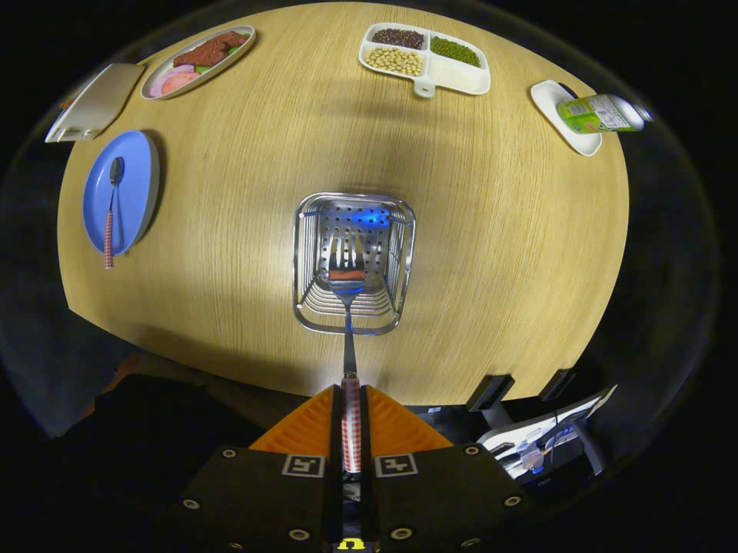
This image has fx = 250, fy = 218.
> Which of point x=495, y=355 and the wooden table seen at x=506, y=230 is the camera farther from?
Point x=495, y=355.
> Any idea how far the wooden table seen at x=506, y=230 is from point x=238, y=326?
Approximately 0.345 m.
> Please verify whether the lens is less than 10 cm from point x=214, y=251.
Nope.
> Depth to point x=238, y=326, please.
Approximately 0.279 m.
